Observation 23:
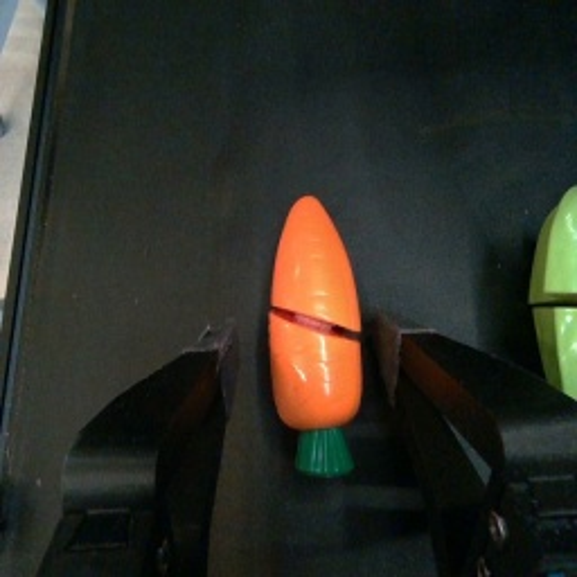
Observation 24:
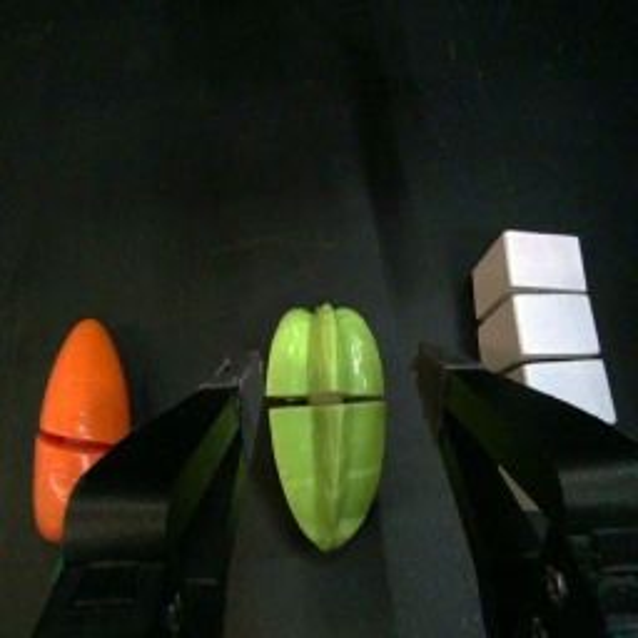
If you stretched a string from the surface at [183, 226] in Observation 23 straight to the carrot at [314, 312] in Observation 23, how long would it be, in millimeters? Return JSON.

{"estimate_mm": 81}

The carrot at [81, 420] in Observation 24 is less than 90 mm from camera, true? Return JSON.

{"estimate": false}

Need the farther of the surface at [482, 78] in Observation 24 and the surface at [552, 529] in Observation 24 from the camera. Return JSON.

{"estimate": "surface at [482, 78] in Observation 24"}

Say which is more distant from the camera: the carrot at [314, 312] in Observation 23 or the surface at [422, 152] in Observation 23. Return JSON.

{"estimate": "surface at [422, 152] in Observation 23"}

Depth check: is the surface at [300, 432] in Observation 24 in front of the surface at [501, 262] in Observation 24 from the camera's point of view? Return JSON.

{"estimate": true}

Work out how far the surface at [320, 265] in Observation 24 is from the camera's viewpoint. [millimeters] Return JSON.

{"estimate_mm": 206}

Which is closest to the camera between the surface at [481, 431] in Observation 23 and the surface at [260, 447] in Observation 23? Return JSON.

{"estimate": "surface at [481, 431] in Observation 23"}

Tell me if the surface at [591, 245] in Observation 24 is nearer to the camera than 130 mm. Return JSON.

{"estimate": false}

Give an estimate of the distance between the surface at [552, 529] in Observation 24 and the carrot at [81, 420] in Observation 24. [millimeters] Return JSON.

{"estimate_mm": 155}

